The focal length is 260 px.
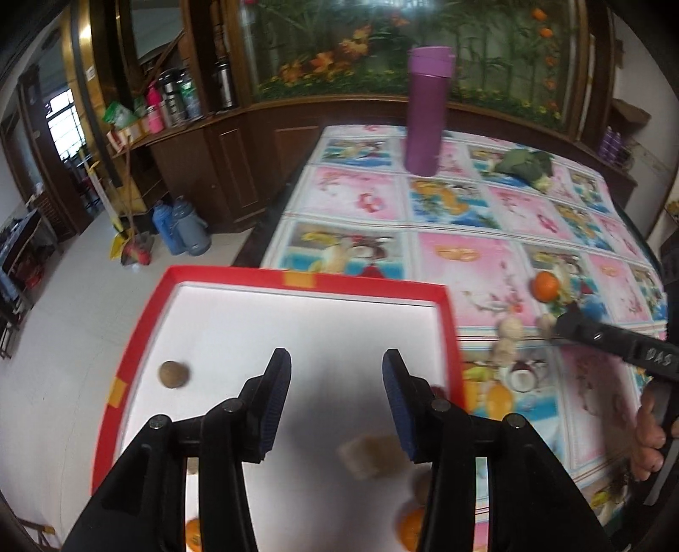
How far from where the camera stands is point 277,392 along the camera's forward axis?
0.093 meters

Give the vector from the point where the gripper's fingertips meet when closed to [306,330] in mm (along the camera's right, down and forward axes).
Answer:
(-24, 0, 80)

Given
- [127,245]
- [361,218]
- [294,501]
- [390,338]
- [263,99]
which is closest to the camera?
[294,501]

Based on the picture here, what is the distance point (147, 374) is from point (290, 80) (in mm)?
1364

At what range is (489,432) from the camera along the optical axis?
0.066 m

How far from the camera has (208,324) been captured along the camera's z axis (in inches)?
8.35

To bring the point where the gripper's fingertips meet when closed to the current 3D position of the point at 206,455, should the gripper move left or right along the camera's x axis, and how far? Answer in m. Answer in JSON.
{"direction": "left", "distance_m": 0.034}

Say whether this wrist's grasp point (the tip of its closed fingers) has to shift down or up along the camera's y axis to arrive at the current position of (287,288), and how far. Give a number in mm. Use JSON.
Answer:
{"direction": "up", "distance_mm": 34}

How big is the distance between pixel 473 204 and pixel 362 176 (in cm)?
17.7

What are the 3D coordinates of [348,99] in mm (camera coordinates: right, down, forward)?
(55, -866, 978)

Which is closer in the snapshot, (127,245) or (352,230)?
(352,230)

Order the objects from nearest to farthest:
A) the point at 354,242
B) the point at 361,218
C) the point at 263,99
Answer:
the point at 354,242 → the point at 361,218 → the point at 263,99

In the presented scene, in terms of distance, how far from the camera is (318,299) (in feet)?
0.754

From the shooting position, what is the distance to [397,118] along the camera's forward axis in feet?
3.364

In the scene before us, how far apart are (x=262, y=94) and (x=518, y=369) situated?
58.09 inches

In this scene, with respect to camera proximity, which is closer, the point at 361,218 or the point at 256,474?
the point at 256,474

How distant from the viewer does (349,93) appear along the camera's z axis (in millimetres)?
1003

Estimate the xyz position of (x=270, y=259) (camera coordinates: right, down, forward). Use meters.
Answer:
(-0.069, -0.029, 0.265)

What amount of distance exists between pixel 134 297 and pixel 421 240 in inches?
66.96

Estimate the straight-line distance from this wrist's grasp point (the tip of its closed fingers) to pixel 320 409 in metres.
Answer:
0.065

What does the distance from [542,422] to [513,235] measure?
241mm

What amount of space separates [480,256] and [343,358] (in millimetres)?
198

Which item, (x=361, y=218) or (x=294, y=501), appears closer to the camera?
(x=294, y=501)

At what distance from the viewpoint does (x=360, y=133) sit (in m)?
0.498

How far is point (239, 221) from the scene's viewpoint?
4.914 feet

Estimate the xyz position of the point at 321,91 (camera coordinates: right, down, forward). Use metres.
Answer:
(-0.071, -0.944, 1.005)

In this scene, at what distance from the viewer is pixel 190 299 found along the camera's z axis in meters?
0.229
